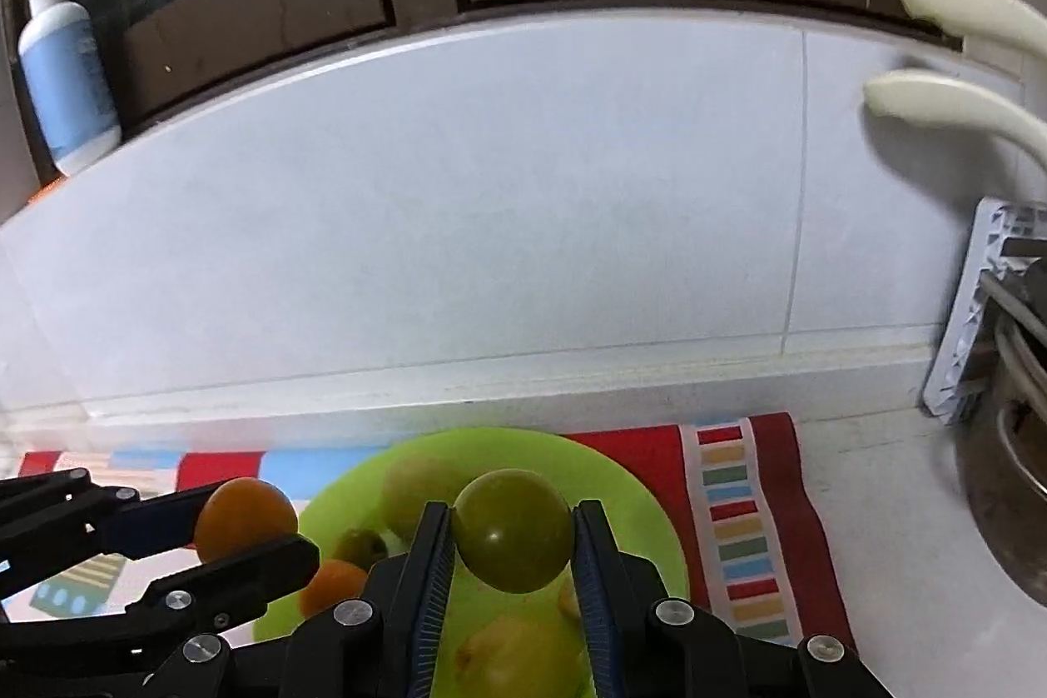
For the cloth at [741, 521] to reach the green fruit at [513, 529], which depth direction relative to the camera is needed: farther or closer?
Closer.
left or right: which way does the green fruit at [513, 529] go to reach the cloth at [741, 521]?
Right.
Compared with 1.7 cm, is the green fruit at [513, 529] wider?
Yes.
